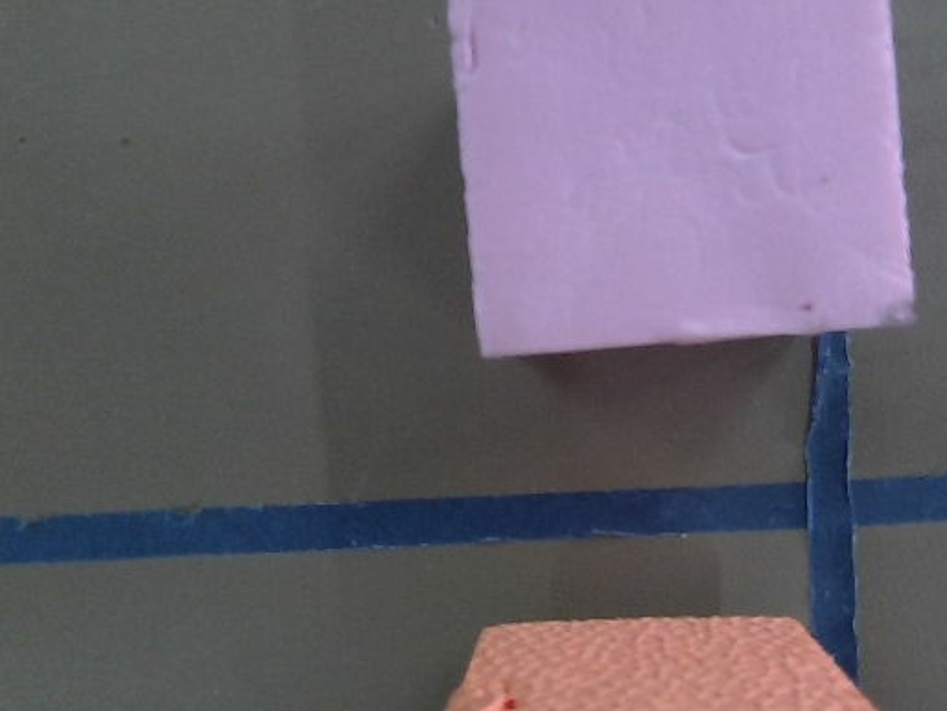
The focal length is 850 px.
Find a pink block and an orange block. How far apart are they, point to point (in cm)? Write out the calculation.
Pink block: at (677, 80), depth: about 11.9 cm
Orange block: at (612, 706), depth: about 12.1 cm
Gap in the image plane: about 8.8 cm
Depth gap = 12.1 - 11.9 = 0.2 cm
Distance = sqrt(gap in the image plane^2 + depth gap^2) = sqrt(8.8^2 + 0.2^2) = 8.8 cm
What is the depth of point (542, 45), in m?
0.118
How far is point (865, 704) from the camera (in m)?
0.120
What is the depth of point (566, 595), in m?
0.178
